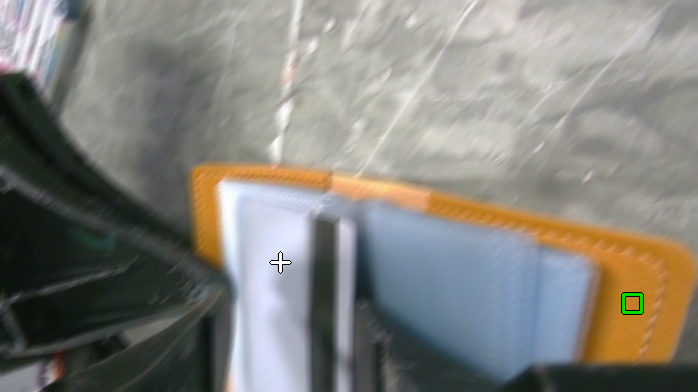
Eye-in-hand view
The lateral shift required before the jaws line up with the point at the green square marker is 7.5 centimetres to the right.
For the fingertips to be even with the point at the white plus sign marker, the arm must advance 1.5 centimetres.
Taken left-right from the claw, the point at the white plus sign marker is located 0.4 centimetres to the left.
